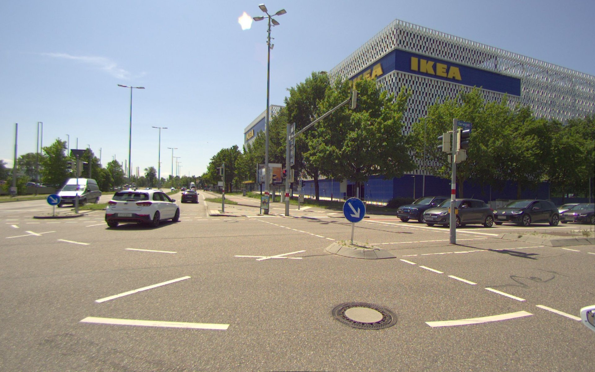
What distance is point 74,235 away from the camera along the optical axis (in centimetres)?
927

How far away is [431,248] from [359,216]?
2.13 metres

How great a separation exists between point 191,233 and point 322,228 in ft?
16.4

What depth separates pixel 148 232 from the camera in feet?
33.4

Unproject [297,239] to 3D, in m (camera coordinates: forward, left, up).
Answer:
(8.91, 0.06, -1.43)

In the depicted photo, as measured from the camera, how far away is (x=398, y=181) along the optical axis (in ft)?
165

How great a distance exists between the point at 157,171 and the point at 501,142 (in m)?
53.2

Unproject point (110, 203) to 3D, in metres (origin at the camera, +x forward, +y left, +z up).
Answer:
(10.81, 6.70, -0.52)

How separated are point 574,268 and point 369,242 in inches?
171

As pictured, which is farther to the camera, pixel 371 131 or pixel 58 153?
pixel 58 153

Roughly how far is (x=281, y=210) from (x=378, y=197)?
3288 cm

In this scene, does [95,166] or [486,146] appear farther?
[95,166]

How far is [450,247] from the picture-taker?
8.05 metres

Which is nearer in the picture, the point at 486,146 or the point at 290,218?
the point at 290,218

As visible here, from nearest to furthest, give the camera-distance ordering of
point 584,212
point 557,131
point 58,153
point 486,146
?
1. point 584,212
2. point 486,146
3. point 557,131
4. point 58,153

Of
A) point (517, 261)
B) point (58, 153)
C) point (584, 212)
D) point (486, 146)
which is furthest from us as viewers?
point (58, 153)

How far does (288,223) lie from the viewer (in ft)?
45.4

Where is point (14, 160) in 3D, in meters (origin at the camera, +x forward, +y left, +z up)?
(42.36, 39.62, 3.68)

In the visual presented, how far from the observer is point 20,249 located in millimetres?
6929

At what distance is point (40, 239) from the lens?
833 cm

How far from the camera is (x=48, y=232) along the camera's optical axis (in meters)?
9.81

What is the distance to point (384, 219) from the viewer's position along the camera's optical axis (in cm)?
1841

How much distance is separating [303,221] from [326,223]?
1.54m
